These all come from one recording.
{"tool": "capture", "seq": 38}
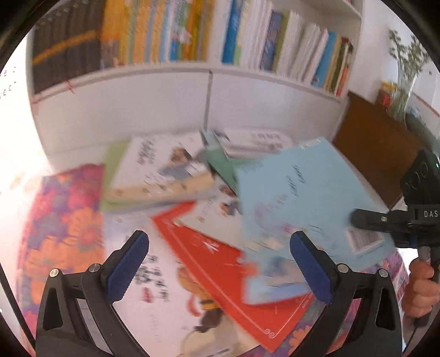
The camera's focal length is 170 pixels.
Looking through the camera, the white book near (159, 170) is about 28.8 centimetres away.
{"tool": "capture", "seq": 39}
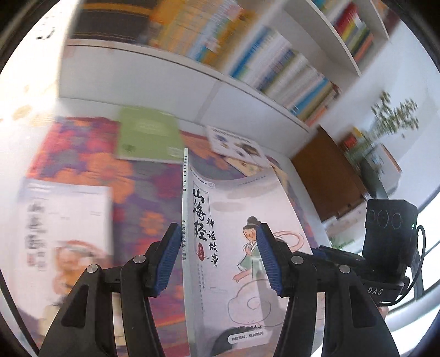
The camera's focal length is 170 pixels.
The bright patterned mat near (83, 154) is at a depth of 24.9 centimetres.
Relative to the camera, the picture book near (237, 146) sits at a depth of 54.6 centimetres.
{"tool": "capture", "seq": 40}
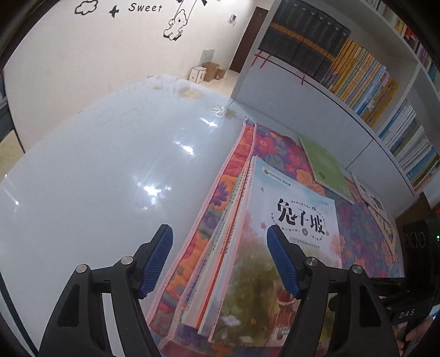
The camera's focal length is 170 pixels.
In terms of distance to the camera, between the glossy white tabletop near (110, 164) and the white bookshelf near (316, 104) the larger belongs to the white bookshelf.
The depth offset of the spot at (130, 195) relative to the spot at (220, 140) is -12.7 centimetres.
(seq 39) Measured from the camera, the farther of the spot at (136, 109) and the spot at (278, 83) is the spot at (278, 83).
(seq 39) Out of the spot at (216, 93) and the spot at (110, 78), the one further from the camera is the spot at (216, 93).
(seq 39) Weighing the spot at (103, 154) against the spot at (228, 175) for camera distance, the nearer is the spot at (103, 154).
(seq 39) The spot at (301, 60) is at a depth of 42.8 centimetres.
